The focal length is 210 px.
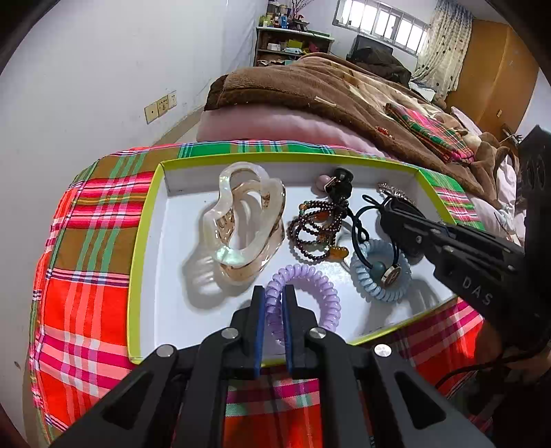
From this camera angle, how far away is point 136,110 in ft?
2.184

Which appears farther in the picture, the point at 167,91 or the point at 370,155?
the point at 167,91

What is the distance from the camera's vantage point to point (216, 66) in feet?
3.516

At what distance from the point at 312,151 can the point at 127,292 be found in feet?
0.767

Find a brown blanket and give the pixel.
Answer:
[310,90]

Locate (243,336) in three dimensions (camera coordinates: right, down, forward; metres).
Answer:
(-0.012, 0.040, 0.079)

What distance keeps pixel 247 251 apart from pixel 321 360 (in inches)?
2.61

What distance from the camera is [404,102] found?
2.291 feet

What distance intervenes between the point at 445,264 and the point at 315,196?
0.429 feet

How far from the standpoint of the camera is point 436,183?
25.5cm

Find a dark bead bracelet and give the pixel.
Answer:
(313, 231)

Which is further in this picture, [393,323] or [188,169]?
[188,169]

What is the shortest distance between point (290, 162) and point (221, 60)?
1.550 m

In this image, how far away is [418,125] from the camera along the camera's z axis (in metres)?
0.472

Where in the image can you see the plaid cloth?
[86,221]

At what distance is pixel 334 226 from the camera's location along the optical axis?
0.163m

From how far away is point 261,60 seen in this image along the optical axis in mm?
1556

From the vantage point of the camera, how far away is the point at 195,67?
0.893m

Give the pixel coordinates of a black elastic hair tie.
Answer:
(360,238)

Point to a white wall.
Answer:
(86, 86)

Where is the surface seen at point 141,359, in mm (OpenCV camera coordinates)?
(-64, 60, 77)

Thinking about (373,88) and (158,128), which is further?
(158,128)

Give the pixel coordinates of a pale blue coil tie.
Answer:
[372, 286]
